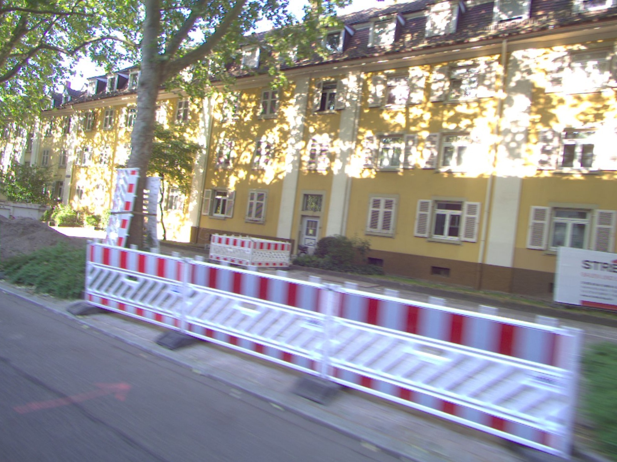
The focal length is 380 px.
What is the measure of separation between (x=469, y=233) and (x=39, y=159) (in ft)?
135

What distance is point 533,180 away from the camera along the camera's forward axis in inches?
567

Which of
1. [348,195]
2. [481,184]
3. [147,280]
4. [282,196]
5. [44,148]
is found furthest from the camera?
[44,148]

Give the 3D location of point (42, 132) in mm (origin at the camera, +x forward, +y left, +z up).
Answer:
(38882, 26058, 9315)

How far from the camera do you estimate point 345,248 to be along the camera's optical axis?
15386mm

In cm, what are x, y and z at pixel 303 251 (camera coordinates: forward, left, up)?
(1749, 21, -92)

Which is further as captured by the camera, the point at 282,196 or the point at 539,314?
the point at 282,196

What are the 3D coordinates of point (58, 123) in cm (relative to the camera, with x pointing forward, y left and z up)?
(3729, 2352, 975)

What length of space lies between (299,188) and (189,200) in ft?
29.1

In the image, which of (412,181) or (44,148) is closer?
(412,181)

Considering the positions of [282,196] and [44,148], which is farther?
[44,148]

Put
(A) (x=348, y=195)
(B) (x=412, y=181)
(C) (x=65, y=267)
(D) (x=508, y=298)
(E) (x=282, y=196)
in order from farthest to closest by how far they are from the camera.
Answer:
(E) (x=282, y=196) → (A) (x=348, y=195) → (B) (x=412, y=181) → (D) (x=508, y=298) → (C) (x=65, y=267)

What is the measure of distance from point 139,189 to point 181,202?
1704 cm

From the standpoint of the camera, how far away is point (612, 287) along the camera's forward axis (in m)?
11.6

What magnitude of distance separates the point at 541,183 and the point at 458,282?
485cm

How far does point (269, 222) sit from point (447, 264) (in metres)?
9.99

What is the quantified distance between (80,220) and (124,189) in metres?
23.5

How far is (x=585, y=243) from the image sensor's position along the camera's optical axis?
44.1ft

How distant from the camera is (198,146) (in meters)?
25.2

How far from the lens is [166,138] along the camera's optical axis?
75.6 ft

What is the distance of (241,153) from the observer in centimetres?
2316

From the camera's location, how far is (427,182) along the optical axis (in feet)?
55.0

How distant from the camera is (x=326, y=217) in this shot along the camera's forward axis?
19.3m
